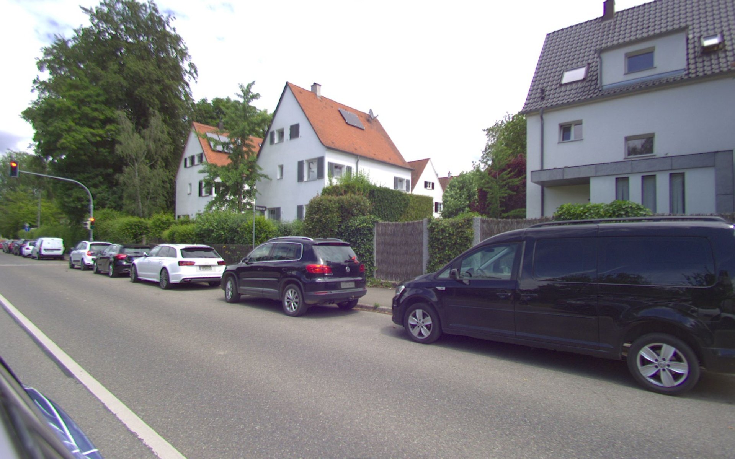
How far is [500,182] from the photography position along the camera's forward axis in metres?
24.0

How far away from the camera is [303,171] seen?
24512mm

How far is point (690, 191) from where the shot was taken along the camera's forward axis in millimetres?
11733

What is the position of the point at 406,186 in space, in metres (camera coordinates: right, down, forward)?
(3.47, -3.12, 29.74)

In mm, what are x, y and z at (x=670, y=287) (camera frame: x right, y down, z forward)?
(3243, 602, 4010)

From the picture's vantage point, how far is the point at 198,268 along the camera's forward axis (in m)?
12.3

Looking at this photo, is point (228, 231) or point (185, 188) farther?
point (185, 188)

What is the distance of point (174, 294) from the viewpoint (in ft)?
37.6

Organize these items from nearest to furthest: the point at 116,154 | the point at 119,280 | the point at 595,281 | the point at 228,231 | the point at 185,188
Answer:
1. the point at 595,281
2. the point at 119,280
3. the point at 228,231
4. the point at 185,188
5. the point at 116,154

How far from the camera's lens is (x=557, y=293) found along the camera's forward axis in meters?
4.68

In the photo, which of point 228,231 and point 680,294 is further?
point 228,231

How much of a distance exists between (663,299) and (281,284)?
642 cm

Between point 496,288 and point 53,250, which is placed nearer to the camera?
point 496,288

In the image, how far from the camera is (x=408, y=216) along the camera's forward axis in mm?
16551

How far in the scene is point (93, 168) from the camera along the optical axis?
37859 millimetres

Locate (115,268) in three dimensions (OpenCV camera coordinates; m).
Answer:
(-10.22, 1.64, 15.87)

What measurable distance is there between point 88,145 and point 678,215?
39028 millimetres

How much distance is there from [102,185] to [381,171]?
26.8m

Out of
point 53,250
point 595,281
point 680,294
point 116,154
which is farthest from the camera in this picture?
point 116,154

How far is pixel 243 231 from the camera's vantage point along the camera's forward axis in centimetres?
1780

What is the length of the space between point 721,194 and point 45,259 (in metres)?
40.8

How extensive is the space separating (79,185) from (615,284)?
41153 millimetres

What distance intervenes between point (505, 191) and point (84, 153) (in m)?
34.3
